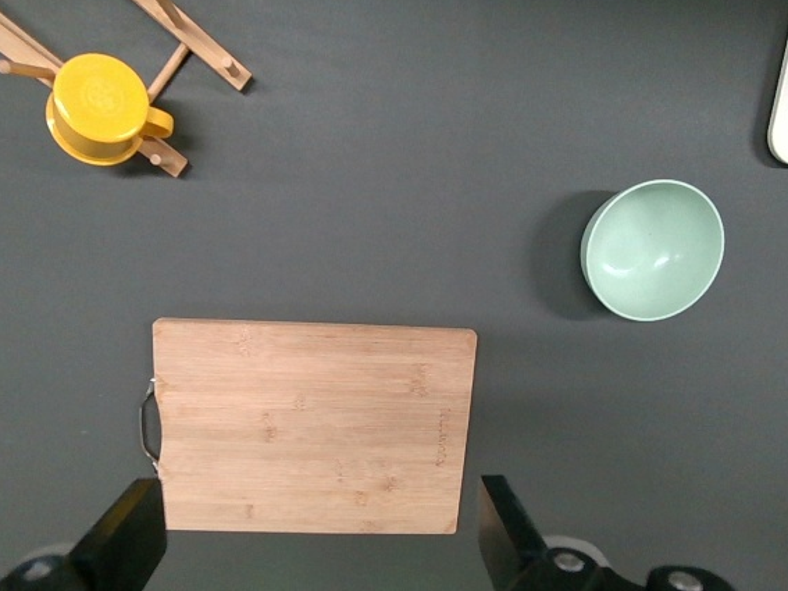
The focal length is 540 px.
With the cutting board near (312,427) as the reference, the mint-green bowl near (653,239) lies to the right in the picture.
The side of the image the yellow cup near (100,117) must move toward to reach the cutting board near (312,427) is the right.
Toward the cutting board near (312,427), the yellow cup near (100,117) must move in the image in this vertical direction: down.
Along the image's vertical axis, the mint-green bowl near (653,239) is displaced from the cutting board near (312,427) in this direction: up.
